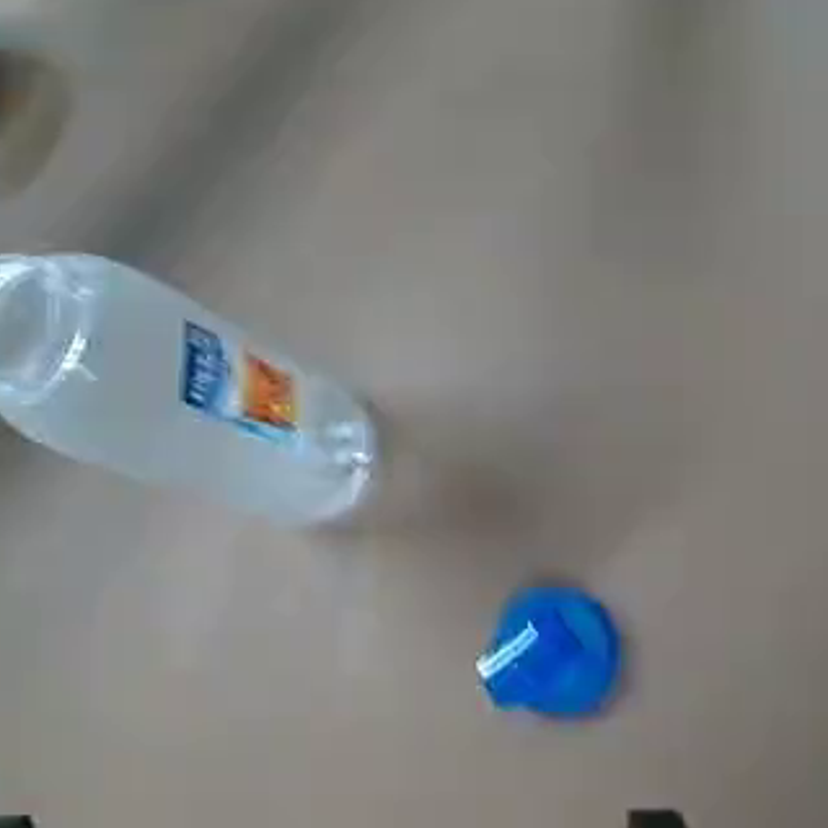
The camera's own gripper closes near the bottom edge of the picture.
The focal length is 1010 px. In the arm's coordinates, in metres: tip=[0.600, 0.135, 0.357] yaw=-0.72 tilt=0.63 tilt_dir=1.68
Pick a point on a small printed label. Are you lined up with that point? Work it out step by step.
Small printed label: at (228, 384)
Going straight down, the gripper lands at: (754, 786)
Gap right in the image ≈ -0.194 m
Gap up in the image ≈ 0.183 m
Image right, in the arm's axes = (cos(yaw), sin(yaw)) = (cos(-0.72), sin(-0.72)) = (0.752, -0.659)
Image up, in the arm's axes = (-sin(yaw), cos(yaw)) = (0.659, 0.752)
Move = gap right · image right + gap up · image up = -0.194 · (0.752, -0.659) + 0.183 · (0.659, 0.752) = (-0.025, 0.265) m
Goal = tip + move = (0.600, 0.135) + (-0.025, 0.265) = (0.575, 0.400) m
Length of the move = √((-0.025)² + 0.265²) = 0.266 m
Lined up (within 0.02 m)? 0.266 ≥ 0.02, so no
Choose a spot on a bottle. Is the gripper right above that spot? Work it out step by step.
Bottle: at (120, 373)
Going straight down, the gripper lands at: (754, 786)
Gap right in the image ≈ -0.204 m
Gap up in the image ≈ 0.169 m
Image right, in the arm's axes = (cos(yaw), sin(yaw)) = (cos(-0.72), sin(-0.72)) = (0.752, -0.659)
Image up, in the arm's axes = (-sin(yaw), cos(yaw)) = (0.659, 0.752)
Move = gap right · image right + gap up · image up = -0.204 · (0.752, -0.659) + 0.169 · (0.659, 0.752) = (-0.042, 0.262) m
Goal = tip + move = (0.600, 0.135) + (-0.042, 0.262) = (0.558, 0.397) m
Length of the move = √((-0.042)² + 0.262²) = 0.265 m
Lined up (within 0.02 m)? 0.265 ≥ 0.02, so no
